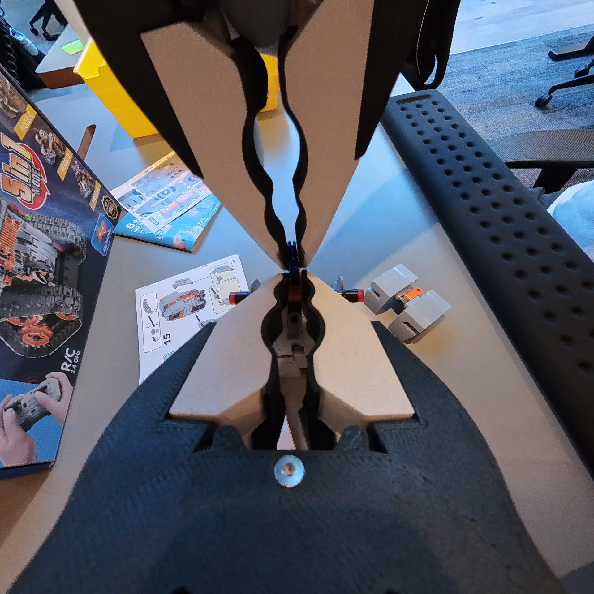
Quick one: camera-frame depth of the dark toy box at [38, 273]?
About 23 centimeters
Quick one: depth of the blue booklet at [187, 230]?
About 32 centimeters
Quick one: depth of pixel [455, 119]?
About 35 centimeters
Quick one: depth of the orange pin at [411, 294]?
About 24 centimeters
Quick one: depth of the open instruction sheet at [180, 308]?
About 28 centimeters
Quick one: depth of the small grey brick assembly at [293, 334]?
About 14 centimeters
